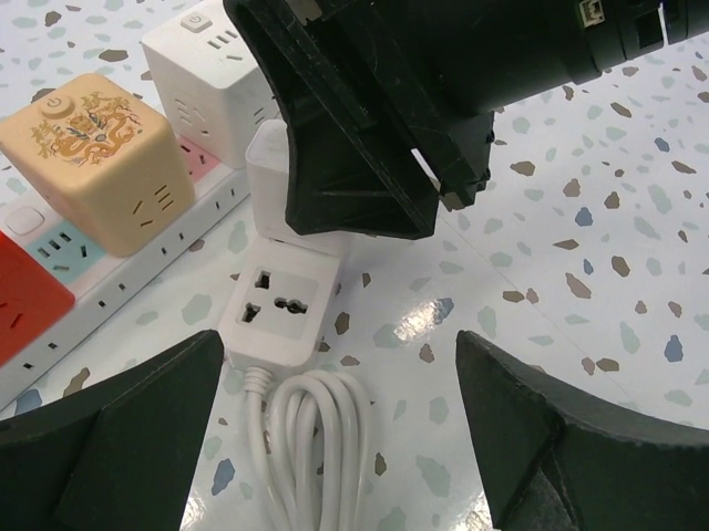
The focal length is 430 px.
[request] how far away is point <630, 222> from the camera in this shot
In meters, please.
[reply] approximately 0.310m
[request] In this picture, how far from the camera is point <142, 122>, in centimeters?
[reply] approximately 19.2cm
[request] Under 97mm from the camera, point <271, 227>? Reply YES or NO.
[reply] NO
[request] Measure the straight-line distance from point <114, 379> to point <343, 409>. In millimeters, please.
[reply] approximately 118mm
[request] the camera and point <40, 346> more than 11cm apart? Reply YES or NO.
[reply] YES
